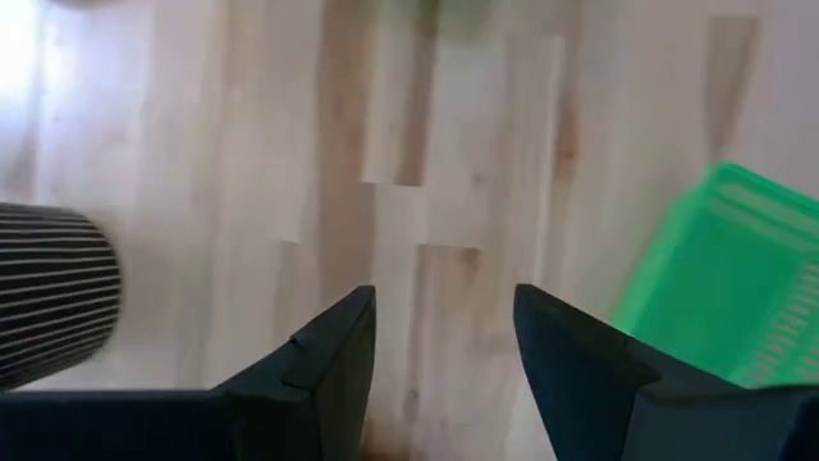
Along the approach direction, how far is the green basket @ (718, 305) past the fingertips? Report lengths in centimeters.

15 cm.

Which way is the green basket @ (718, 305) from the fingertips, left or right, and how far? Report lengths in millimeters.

Right: 200 mm.

